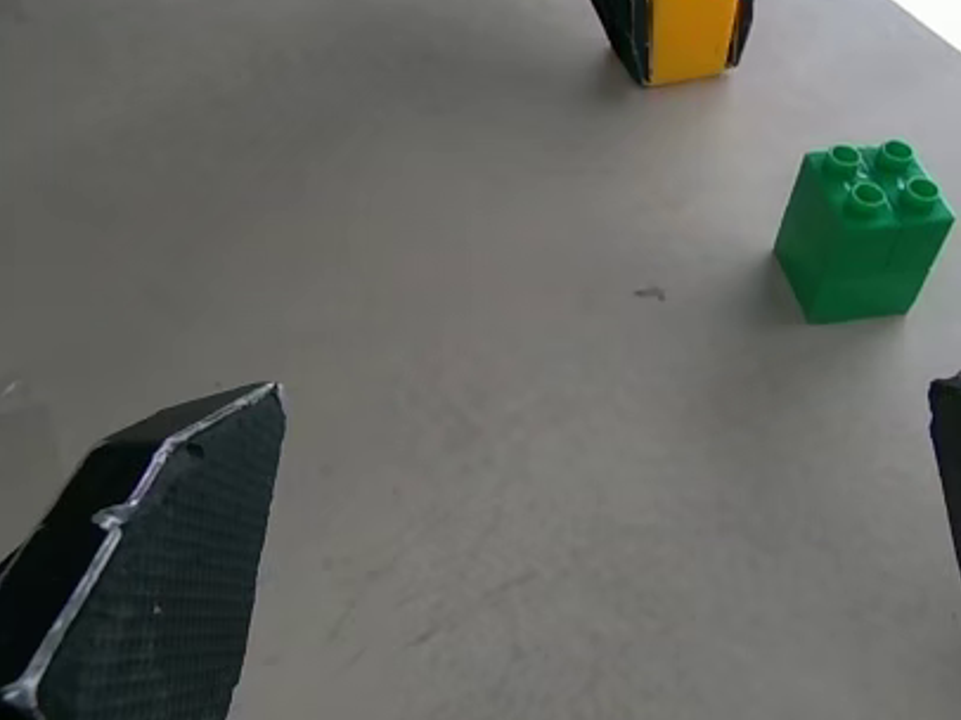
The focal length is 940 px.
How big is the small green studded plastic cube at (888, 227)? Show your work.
True size ≈ 4.8 cm
Edge pixels: (777, 240), (951, 221)
Size in the image = sqrt((951 - 777)^2 + (240 - 221)^2) = 175 px
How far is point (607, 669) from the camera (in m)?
0.190
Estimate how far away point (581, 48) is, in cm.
33.7
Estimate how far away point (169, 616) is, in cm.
7.1
